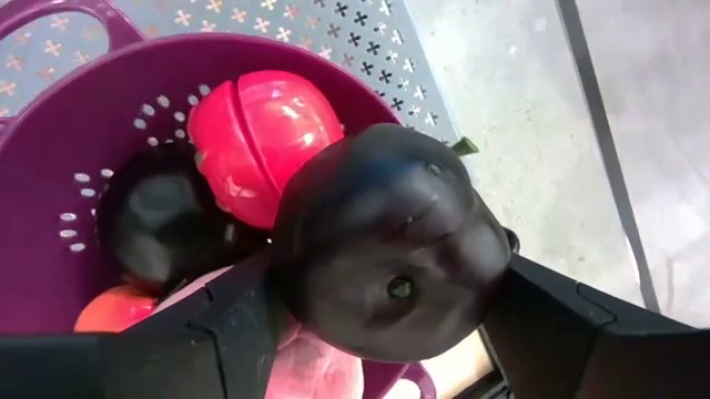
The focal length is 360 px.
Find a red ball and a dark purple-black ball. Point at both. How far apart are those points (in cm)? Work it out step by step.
Red ball: at (261, 140), depth ≈ 10.6 cm
Dark purple-black ball: at (387, 239), depth ≈ 7.3 cm
Gap across the image ≈ 4.2 cm
Depth gap = 10.6 - 7.3 = 3.3 cm
Distance = √(gap across the image² + depth gap²) = √(4.2² + 3.3²) = 5.3 cm
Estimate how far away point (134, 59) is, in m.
0.107
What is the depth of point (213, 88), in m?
0.123
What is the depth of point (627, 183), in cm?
153.3
